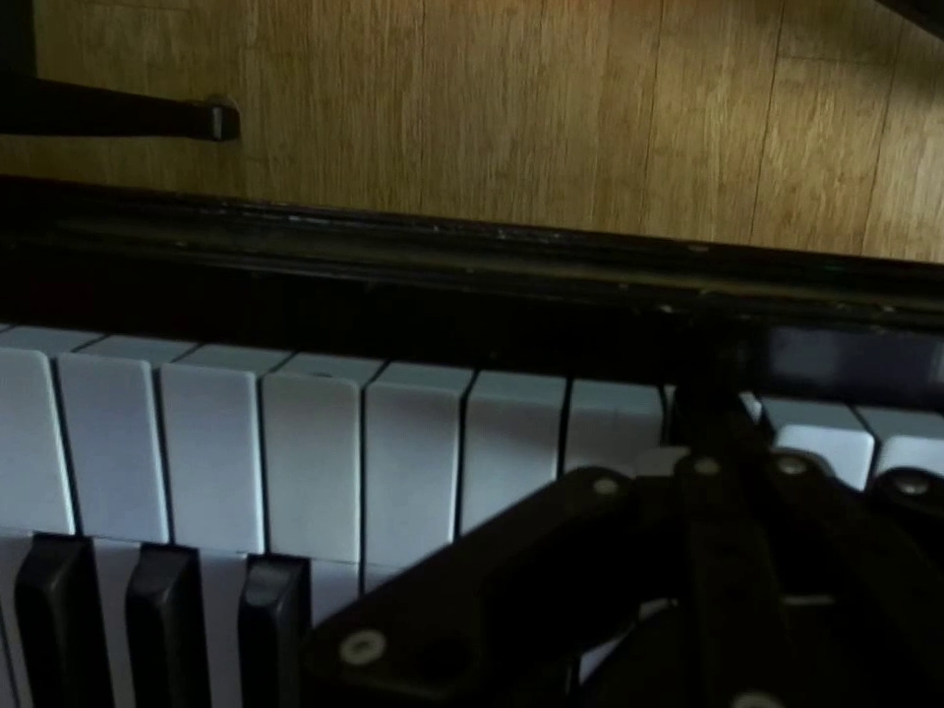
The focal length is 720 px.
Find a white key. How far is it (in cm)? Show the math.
Position in the image: (821, 429)
Edges: (764, 400), (871, 459)
Apparent size = sqrt((871 - 764)**2 + (459 - 400)**2) = 122 px
Actual size ~ 2.7 cm
Depth = focal length * actual size / apparent size = 720 * 2.7 / 122 = 15.9 cm
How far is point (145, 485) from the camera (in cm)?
17.2
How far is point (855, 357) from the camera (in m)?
0.18
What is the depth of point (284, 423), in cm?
16.6
